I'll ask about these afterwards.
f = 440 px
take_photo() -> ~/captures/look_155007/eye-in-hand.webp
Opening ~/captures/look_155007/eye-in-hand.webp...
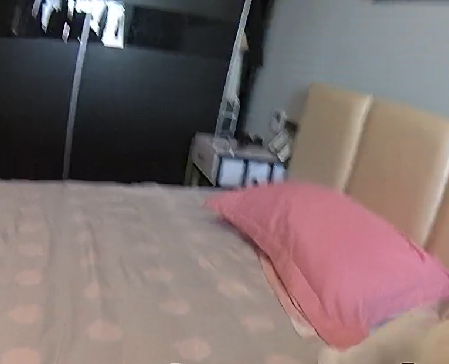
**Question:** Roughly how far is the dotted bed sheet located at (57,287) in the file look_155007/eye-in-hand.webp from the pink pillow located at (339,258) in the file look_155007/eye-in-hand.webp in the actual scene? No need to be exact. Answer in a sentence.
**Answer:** As the crow flies, the dotted bed sheet located at (57,287) in the file look_155007/eye-in-hand.webp to the pink pillow located at (339,258) in the file look_155007/eye-in-hand.webp is 0.7 m.

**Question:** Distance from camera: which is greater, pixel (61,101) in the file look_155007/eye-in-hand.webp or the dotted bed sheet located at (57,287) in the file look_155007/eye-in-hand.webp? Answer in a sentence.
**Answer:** Comparing pixel (61,101) in the file look_155007/eye-in-hand.webp with the dotted bed sheet located at (57,287) in the file look_155007/eye-in-hand.webp, the object at greater depth is pixel (61,101) in the file look_155007/eye-in-hand.webp.

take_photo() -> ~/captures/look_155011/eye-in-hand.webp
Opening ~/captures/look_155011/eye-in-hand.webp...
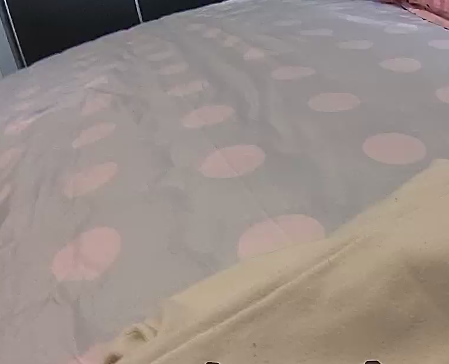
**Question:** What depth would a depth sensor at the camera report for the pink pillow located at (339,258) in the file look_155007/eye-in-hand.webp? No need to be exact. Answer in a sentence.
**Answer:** The estimated depth of the pink pillow located at (339,258) in the file look_155007/eye-in-hand.webp from the camera is 1.1 m.

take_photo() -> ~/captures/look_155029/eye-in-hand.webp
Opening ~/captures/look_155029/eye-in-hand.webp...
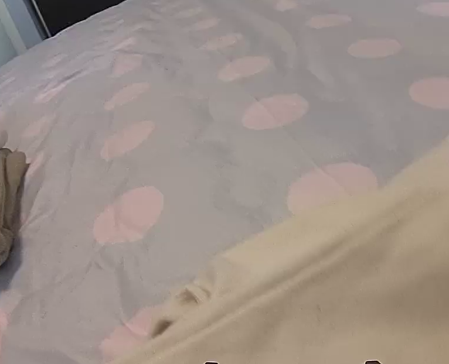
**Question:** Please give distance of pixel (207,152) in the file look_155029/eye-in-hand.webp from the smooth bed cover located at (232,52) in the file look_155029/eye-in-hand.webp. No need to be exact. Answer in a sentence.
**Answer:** Taking depth into account, pixel (207,152) in the file look_155029/eye-in-hand.webp and the smooth bed cover located at (232,52) in the file look_155029/eye-in-hand.webp are 0.3 m apart.

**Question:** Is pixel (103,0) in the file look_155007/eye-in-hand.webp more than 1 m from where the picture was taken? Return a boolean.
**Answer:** True

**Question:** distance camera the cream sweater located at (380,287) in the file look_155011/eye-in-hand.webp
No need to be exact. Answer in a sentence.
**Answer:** The range from the camera to the cream sweater located at (380,287) in the file look_155011/eye-in-hand.webp is 0.2 m.

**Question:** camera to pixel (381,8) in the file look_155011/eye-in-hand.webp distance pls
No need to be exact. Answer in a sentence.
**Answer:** Relative to the camera, pixel (381,8) in the file look_155011/eye-in-hand.webp sits at a depth of 1.1 m.

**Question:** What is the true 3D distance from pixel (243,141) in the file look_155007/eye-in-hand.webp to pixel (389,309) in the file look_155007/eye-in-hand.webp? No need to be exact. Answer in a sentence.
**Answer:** The direct distance between pixel (243,141) in the file look_155007/eye-in-hand.webp and pixel (389,309) in the file look_155007/eye-in-hand.webp works out to 1.5 m.

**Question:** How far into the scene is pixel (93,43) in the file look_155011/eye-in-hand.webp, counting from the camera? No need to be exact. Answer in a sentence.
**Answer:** The estimated depth of pixel (93,43) in the file look_155011/eye-in-hand.webp from the camera is 1.4 m.

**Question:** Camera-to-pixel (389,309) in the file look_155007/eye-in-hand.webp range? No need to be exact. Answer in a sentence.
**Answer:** Judging by eye, pixel (389,309) in the file look_155007/eye-in-hand.webp is 1.0 m from the camera.

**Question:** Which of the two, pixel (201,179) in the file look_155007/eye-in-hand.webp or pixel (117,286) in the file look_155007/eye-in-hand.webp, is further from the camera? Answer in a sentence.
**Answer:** Between pixel (201,179) in the file look_155007/eye-in-hand.webp and pixel (117,286) in the file look_155007/eye-in-hand.webp, the greater distance from the camera belongs to pixel (201,179) in the file look_155007/eye-in-hand.webp.

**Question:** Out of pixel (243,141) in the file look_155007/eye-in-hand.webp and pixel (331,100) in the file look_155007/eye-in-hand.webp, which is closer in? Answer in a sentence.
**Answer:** Comparing pixel (243,141) in the file look_155007/eye-in-hand.webp and pixel (331,100) in the file look_155007/eye-in-hand.webp, the smaller distance from the camera belongs to pixel (331,100) in the file look_155007/eye-in-hand.webp.

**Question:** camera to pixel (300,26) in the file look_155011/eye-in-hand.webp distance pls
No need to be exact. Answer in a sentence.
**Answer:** Judging by eye, pixel (300,26) in the file look_155011/eye-in-hand.webp is 1.0 m from the camera.

